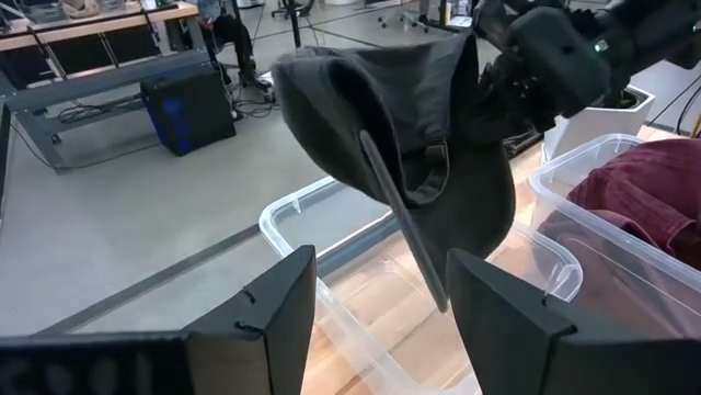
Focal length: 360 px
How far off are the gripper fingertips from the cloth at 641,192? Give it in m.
0.385 meters.
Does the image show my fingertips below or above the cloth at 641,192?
Below.
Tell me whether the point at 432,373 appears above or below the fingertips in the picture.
Below.
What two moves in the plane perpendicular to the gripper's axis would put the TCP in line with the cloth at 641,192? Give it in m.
Right by 0.287 meters; down by 0.060 meters.
